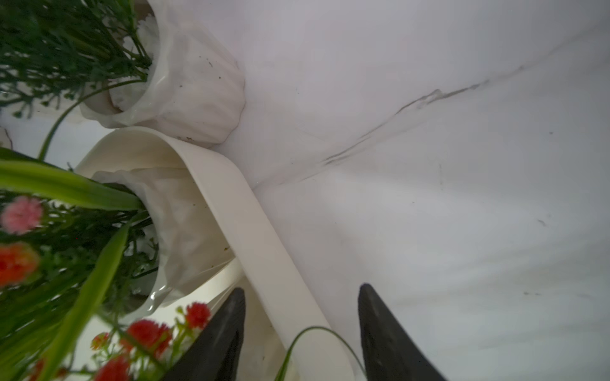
pre-approach fingertip alignment for the potted gypsophila seen at (185, 82) (inches; count right and down as positive): (-2.8, -3.2)
